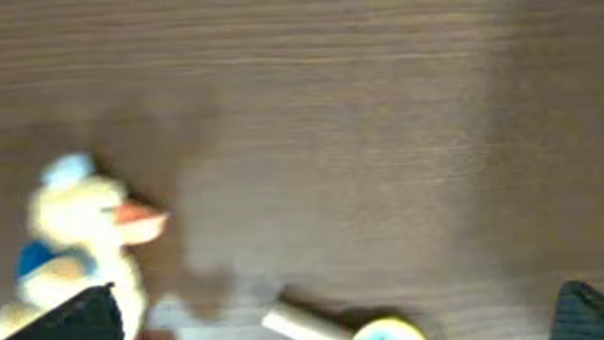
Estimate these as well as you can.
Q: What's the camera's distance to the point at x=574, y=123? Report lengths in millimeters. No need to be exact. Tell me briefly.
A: The depth of the point at x=574, y=123 is 294 millimetres.
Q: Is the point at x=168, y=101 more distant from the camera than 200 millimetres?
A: Yes
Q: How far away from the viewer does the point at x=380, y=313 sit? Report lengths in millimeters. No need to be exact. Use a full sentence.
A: Along the camera's viewing axis, the point at x=380, y=313 is 346 millimetres out.
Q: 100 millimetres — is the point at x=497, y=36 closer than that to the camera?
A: No
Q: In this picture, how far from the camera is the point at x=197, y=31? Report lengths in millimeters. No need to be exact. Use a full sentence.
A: Seen from the camera, the point at x=197, y=31 lies at a depth of 335 millimetres.
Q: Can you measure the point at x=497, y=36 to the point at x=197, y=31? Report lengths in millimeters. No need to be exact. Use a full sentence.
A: The vector from the point at x=497, y=36 to the point at x=197, y=31 has a length of 177 millimetres.
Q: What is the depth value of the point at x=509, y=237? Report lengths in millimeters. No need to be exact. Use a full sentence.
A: In camera coordinates, the point at x=509, y=237 has a depth of 316 millimetres.
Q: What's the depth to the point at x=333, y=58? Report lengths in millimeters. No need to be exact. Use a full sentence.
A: In this image, the depth of the point at x=333, y=58 is roughly 318 millimetres.
